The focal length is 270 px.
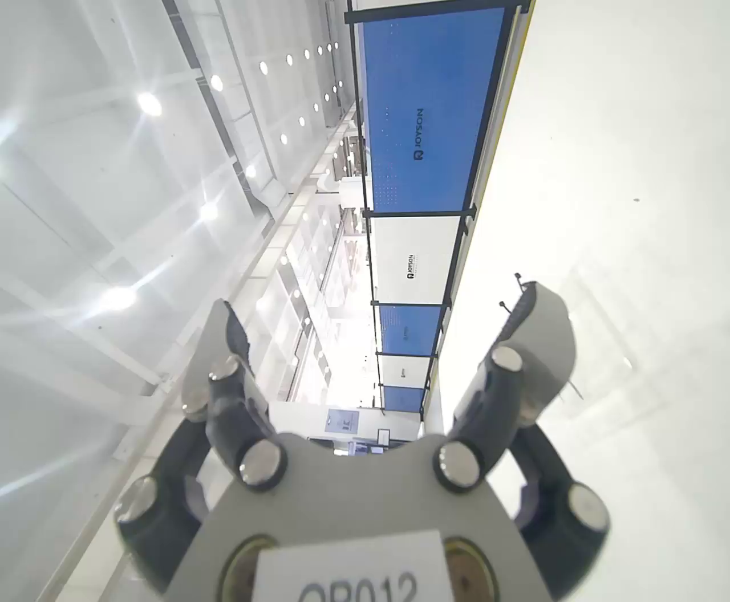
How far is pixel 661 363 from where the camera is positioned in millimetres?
148

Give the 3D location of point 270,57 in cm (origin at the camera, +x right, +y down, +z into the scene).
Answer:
(-169.7, -390.3, 428.7)

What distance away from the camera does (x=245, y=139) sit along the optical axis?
4241mm

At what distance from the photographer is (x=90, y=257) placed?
256.9 cm

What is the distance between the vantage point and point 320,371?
621.5 centimetres

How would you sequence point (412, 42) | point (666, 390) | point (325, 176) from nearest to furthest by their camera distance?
point (666, 390)
point (412, 42)
point (325, 176)

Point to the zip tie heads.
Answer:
(502, 305)

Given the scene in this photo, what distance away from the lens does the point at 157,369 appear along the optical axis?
11.646 feet

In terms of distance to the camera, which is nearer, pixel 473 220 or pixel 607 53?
pixel 607 53

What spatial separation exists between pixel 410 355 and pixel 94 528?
14.025 feet

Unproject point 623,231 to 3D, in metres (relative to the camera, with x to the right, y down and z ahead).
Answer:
(0.174, -0.039, 0.177)

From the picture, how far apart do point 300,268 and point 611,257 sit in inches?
237.17

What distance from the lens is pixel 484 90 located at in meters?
1.80

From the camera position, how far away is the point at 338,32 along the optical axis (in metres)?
5.65

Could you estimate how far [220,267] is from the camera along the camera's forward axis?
4307 mm

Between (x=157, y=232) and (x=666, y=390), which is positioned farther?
(x=157, y=232)

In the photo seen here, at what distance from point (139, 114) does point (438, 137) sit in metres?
3.18

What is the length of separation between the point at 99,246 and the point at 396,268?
318.8 centimetres
